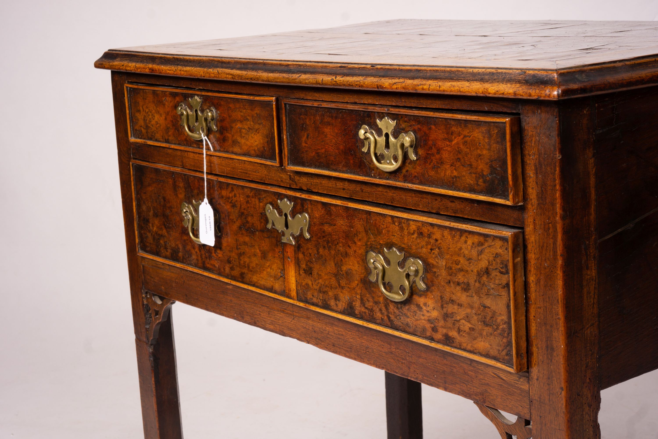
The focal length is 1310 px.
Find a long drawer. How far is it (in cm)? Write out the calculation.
Location: (349, 260)
Opposite edges: (135, 200), (522, 308)
Span in pixels = √((522 - 135)² + (308 - 200)²) = 402 px
Real span ≈ 49.7 cm
Depth = focal length × real span / span in pixels = 1310 × 49.7 / 402 = 162.0 cm
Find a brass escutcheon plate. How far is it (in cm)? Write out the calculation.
Location: (391, 147)
Opposite edges: (358, 130), (416, 159)
Span in pixels = √((416 - 358)² + (159 - 130)²) = 65 px
Real span ≈ 7.5 cm
Depth = focal length × real span / span in pixels = 1310 × 7.5 / 65 = 151.2 cm
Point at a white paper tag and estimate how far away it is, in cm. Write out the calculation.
Location: (206, 223)
Opposite edges: (204, 198), (208, 245)
Span in pixels = √((208 - 204)² + (245 - 198)²) = 47 px
Real span ≈ 6.5 cm
Depth = focal length × real span / span in pixels = 1310 × 6.5 / 47 = 181.2 cm
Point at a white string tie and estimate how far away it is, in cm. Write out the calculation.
Location: (204, 165)
Opposite edges: (204, 134), (205, 199)
Span in pixels = √((205 - 204)² + (199 - 134)²) = 65 px
Real span ≈ 9.0 cm
Depth = focal length × real span / span in pixels = 1310 × 9.0 / 65 = 181.4 cm
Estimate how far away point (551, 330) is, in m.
1.436
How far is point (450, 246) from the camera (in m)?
1.511
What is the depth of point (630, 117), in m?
1.430
